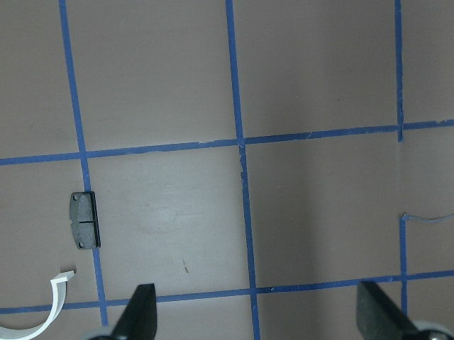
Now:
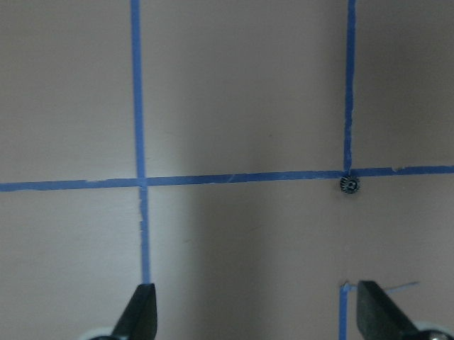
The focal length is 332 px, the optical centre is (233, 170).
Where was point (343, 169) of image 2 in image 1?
[397, 124]
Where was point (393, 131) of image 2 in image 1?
[435, 91]
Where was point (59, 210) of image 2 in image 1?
[179, 166]
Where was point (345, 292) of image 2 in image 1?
[404, 221]
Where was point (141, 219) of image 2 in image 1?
[241, 171]
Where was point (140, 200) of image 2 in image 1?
[240, 156]
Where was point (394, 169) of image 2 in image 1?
[438, 122]
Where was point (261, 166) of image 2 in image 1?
[332, 125]
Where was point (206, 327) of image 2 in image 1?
[293, 255]
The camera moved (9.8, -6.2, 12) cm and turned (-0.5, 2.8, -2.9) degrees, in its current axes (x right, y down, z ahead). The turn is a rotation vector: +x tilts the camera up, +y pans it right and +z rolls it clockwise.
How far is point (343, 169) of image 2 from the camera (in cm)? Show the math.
In image 1: (397, 124)
Lens distortion: small
Corrected for the turn = (397, 124) rotated by (0.5, -2.8, 2.9) degrees = (380, 130)
Disparity in y = 130 - 169 = -39 px
Pixels from centre = 130 - 170 = -40 px
Depth = (focal length · move down - pixels from centre · move ahead) / disparity = (332 · (-6.2) - (-40) · 12) / (-39) = (-2058.4 - (-480)) / (-39) = -1578.4 / (-39) = 40.5 cm
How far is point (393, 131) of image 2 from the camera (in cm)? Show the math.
In image 1: (435, 91)
Lens distortion: small
Corrected for the turn = (435, 91) rotated by (0.5, -2.8, 2.9) degrees = (417, 100)
Disparity in y = 100 - 131 = -31 px
Pixels from centre = 100 - 170 = -70 px
Depth = (focal length · move down - pixels from centre · move ahead) / disparity = (332 · (-6.2) - (-70) · 12) / (-31) = (-2058.4 - (-840)) / (-31) = -1218.4 / (-31) = 39.3 cm
